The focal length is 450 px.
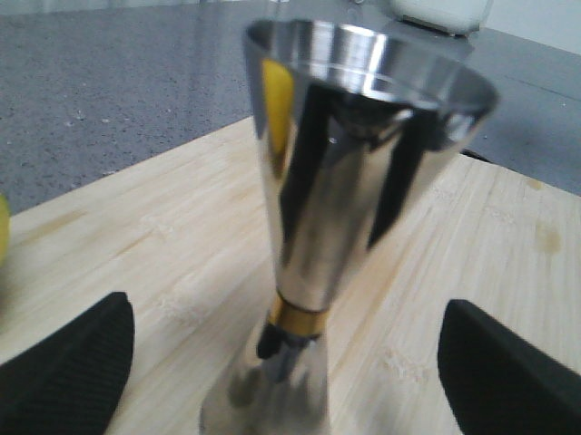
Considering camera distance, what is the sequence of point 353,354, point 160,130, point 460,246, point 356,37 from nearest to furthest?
1. point 356,37
2. point 353,354
3. point 460,246
4. point 160,130

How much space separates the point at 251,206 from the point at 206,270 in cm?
5.8

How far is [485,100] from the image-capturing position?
92mm

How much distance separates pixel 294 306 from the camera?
10.6cm

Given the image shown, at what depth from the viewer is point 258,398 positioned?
4.75 inches

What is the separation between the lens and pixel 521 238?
10.68 inches

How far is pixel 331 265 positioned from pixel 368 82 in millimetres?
41

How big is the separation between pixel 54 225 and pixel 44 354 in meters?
0.136

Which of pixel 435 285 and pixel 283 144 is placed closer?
pixel 283 144

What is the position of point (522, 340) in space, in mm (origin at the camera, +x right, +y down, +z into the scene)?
(45, 27, 88)

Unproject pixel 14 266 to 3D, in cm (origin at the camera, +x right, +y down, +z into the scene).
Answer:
(-10.6, 2.6, 17.3)

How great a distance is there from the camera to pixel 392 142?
0.070 m

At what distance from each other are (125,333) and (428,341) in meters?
0.128

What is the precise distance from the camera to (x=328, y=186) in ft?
0.255

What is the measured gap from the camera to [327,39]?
9.5 cm

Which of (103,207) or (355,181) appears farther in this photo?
(103,207)

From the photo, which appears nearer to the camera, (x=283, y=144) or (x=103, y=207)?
(x=283, y=144)

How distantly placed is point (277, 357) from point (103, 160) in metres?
0.213

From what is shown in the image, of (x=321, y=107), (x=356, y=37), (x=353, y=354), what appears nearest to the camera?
(x=321, y=107)

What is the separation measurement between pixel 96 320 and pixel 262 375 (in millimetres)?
48

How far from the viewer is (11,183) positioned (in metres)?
0.245

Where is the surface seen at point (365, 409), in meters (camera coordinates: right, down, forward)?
(0.025, 0.071, 0.152)

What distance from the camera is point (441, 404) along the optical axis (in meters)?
0.160
